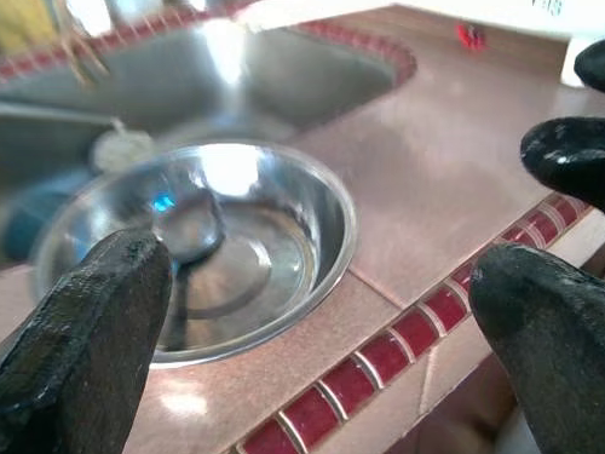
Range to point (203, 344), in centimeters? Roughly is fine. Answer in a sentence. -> Measured from the camera, point (203, 344) is 21 cm away.
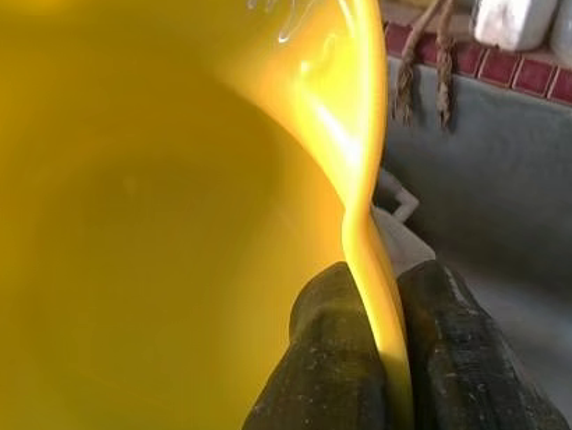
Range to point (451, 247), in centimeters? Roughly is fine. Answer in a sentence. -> Measured from the camera, point (451, 247) is 37 cm away.
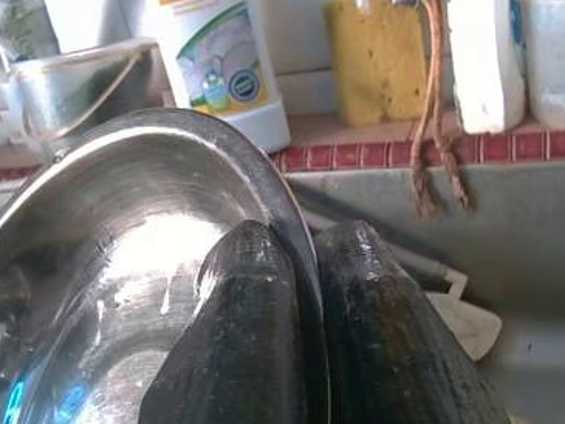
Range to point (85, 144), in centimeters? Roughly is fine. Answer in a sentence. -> Measured from the camera, point (85, 144) is 16 cm away.
